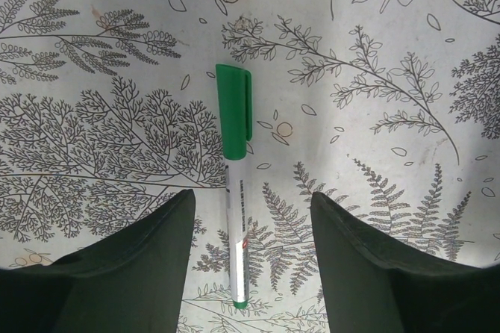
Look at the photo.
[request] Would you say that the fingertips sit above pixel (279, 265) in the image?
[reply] Yes.
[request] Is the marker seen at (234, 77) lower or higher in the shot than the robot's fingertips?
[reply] The marker seen at (234, 77) is higher in the shot.
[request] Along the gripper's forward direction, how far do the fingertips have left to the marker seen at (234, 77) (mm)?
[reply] Around 28 millimeters forward.
